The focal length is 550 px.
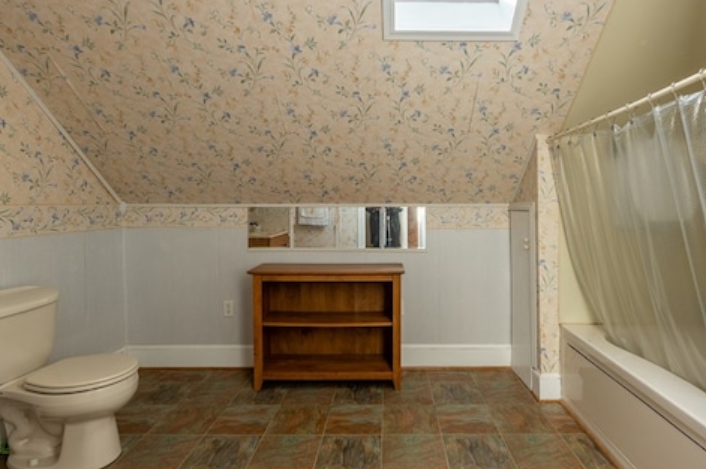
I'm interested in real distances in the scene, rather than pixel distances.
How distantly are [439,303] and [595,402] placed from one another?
1228mm

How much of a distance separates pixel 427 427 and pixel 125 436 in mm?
1391

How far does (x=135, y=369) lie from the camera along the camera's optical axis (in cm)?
224

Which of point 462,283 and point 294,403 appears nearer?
point 294,403

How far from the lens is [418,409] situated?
277 cm

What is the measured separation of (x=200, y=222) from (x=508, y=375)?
2.14 m

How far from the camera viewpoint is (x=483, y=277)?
344cm

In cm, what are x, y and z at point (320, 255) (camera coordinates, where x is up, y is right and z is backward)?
(-14, -21, -347)

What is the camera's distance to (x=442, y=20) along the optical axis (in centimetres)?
230

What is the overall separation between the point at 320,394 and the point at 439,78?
1.77 metres

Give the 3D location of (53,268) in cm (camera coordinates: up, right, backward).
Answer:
(-17, -150, -274)

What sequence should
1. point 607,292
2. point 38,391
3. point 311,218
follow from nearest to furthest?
1. point 38,391
2. point 607,292
3. point 311,218

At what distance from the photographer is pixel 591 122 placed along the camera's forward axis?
227 cm

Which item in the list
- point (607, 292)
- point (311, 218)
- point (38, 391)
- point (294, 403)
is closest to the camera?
point (38, 391)

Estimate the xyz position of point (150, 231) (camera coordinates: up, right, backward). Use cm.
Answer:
(2, -129, -349)

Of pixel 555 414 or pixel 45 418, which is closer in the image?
pixel 45 418

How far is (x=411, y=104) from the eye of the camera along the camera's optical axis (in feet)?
8.58

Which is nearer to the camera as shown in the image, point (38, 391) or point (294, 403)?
point (38, 391)

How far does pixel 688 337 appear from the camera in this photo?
1.83m

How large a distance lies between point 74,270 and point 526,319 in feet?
8.24

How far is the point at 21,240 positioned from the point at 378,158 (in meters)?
1.77

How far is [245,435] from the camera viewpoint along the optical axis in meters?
2.48

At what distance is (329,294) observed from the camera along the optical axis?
3.37 meters
